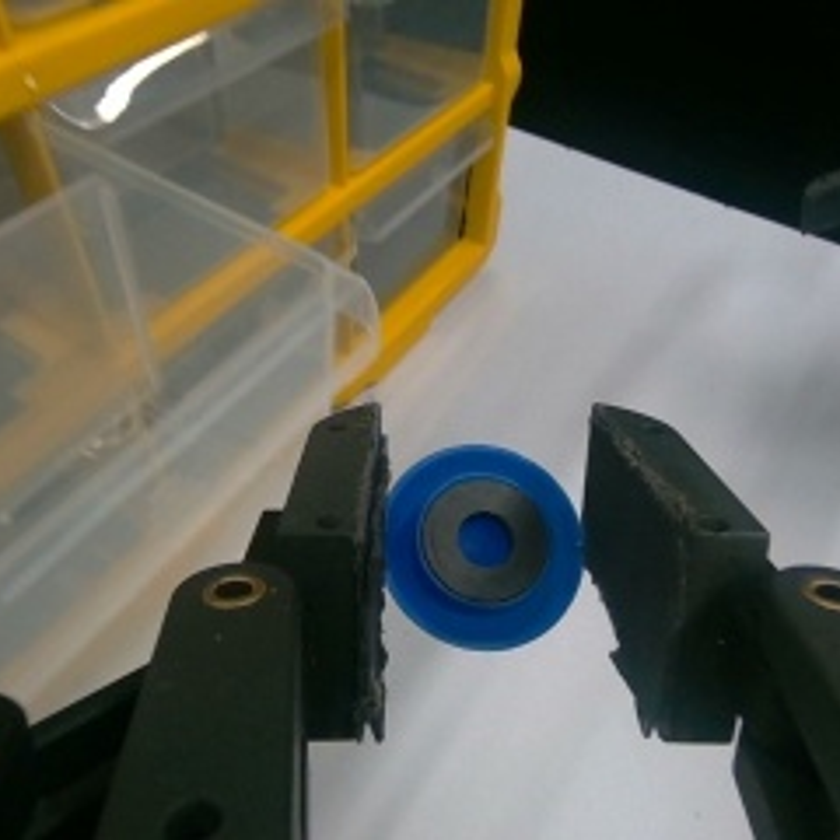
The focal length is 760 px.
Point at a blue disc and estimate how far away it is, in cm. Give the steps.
Position in the image: (484, 523)
Edges: (483, 446), (483, 649)
Apparent span = 649 - 446 = 203 px
True span ≈ 2.4 cm
Distance = focal length × true span / apparent span = 760 × 2.4 / 203 = 9.0 cm
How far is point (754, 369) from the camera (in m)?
0.427
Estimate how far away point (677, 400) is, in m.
0.409
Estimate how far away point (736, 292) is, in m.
0.470
